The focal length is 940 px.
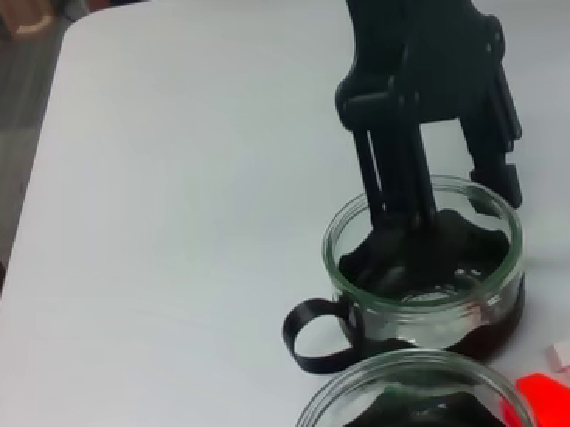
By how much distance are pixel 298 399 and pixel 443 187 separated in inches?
4.08

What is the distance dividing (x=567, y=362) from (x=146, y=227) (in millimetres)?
221

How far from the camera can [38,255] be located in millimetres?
472

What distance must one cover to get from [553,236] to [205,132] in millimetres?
210

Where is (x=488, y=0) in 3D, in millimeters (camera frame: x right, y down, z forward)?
(125, -131, 578)

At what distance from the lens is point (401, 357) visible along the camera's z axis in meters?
0.311

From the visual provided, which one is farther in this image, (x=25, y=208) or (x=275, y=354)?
(x=25, y=208)

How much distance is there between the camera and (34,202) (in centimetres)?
50.8

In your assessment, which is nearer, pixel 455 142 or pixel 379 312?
pixel 379 312

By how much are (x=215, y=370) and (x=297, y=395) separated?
0.040 metres

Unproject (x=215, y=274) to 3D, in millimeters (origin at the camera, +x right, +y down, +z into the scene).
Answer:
(-32, 28, 433)

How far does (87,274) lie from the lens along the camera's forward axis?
0.452 m

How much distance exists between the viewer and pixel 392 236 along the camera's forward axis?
36.5cm

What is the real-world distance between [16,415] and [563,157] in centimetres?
27.1

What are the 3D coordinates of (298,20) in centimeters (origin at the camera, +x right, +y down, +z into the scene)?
(0.9, -12.3, 60.8)

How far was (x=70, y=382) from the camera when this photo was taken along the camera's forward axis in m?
0.399

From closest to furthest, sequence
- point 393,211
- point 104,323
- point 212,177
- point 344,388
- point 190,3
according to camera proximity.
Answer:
point 344,388 < point 393,211 < point 104,323 < point 212,177 < point 190,3

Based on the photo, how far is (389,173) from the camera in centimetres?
35.3

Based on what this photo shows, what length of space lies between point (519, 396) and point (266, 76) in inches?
12.41

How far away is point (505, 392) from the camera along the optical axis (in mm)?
296

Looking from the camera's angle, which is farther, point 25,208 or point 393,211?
point 25,208

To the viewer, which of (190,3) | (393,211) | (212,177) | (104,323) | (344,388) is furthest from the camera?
(190,3)

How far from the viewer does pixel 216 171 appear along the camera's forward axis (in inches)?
19.55
